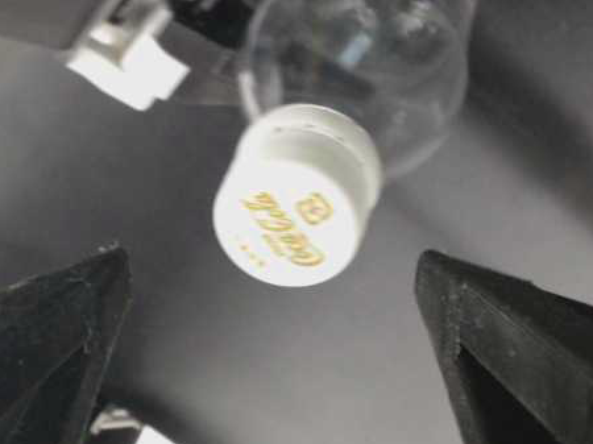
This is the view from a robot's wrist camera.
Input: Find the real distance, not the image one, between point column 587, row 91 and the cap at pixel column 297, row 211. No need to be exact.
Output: 22 centimetres.
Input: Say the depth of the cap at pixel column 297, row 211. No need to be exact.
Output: 17 centimetres.
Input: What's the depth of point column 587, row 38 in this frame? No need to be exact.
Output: 34 centimetres.
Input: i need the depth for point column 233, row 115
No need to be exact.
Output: 40 centimetres.
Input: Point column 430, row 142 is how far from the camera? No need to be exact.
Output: 24 centimetres.
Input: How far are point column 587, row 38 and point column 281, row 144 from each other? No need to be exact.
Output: 21 centimetres.
